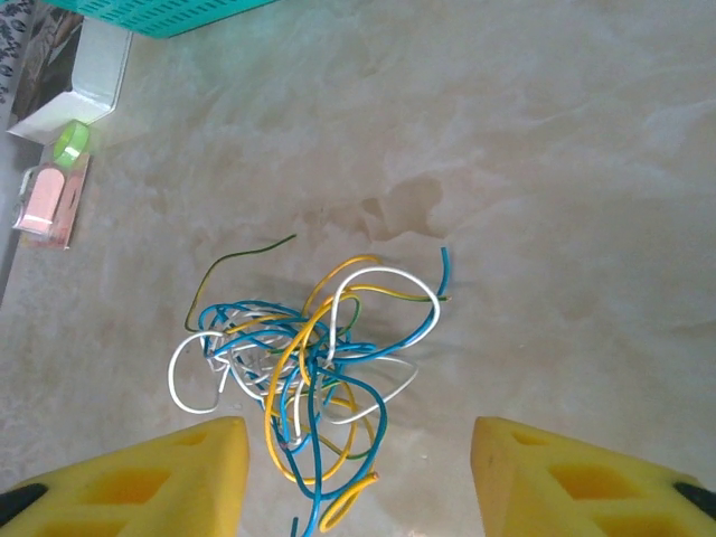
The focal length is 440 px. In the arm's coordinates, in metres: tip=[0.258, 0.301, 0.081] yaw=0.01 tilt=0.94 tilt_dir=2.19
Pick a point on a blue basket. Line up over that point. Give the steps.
Blue basket: pixel (150, 17)
Going straight down, the gripper lands at: (490, 422)
Error right in the image ≈ -0.208 m
Error up in the image ≈ 0.269 m
Image right, in the arm's axes = (cos(yaw), sin(yaw)) = (cos(0.01), sin(0.01)) = (1.000, 0.010)
Image up, in the arm's axes = (-sin(yaw), cos(yaw)) = (-0.010, 1.000)
Move = error right × image right + error up × image up = -0.208 × (1.000, 0.010) + 0.269 × (-0.010, 1.000) = (-0.211, 0.267) m
Goal = tip + move = (0.258, 0.301) + (-0.211, 0.267) = (0.047, 0.568) m
Distance to move = √((-0.211)² + 0.267²) = 0.340 m
Lined up before the move (within 0.02 m)? 0.340 ≥ 0.02, so no
